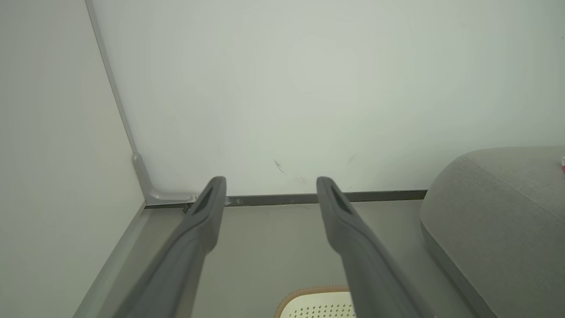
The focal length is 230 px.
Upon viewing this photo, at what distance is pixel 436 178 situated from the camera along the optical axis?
668 mm

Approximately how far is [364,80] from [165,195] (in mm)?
837

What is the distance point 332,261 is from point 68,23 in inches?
38.89

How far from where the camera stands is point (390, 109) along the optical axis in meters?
0.80

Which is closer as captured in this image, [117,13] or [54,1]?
[54,1]

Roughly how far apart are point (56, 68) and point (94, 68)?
5.72 inches

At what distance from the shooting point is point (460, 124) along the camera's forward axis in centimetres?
84.0

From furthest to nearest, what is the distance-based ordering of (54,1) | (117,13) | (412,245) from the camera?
1. (412,245)
2. (117,13)
3. (54,1)

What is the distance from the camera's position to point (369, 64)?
0.72 metres

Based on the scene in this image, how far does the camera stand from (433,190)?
2.167ft

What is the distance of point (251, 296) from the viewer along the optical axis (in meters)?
0.62

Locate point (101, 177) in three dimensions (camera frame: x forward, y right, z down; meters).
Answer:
(0.624, -0.520, 0.051)

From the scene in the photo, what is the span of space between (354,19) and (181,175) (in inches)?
31.15

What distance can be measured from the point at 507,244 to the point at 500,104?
2.014ft

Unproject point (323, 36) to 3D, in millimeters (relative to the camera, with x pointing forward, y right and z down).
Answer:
(681, 120, -360)

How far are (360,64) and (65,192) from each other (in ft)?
2.84

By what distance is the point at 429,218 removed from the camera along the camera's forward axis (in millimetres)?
670

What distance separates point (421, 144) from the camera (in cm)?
87.5

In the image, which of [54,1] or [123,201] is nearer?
[54,1]

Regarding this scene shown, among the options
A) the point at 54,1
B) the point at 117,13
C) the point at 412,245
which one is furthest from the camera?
the point at 412,245

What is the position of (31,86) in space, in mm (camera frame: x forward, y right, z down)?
(427, -513, -151)

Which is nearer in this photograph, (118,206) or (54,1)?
(54,1)

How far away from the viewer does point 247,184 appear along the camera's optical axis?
92.1 centimetres
